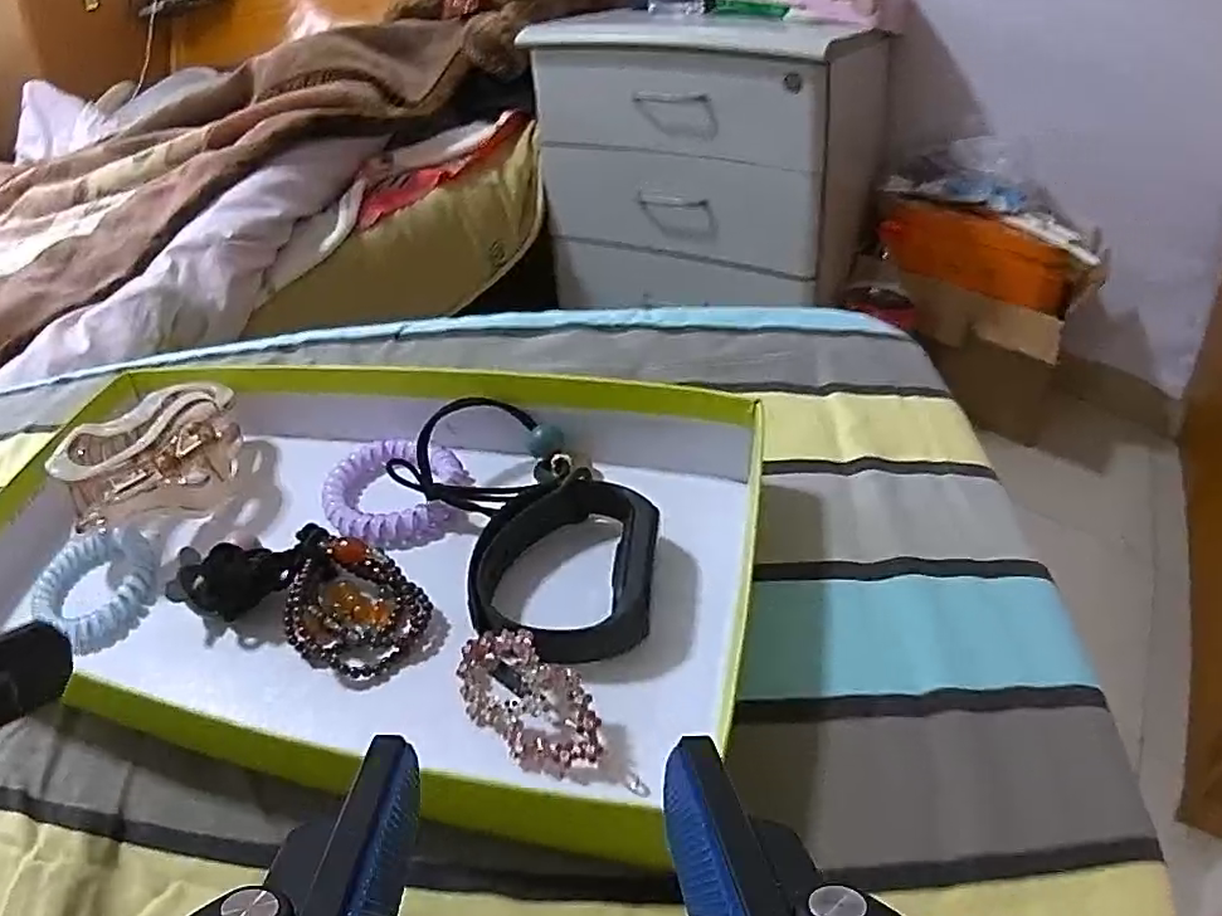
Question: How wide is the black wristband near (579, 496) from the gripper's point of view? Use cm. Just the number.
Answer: 5.3

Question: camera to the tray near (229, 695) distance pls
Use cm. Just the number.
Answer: 21.5

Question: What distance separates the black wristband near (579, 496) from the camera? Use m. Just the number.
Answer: 0.240

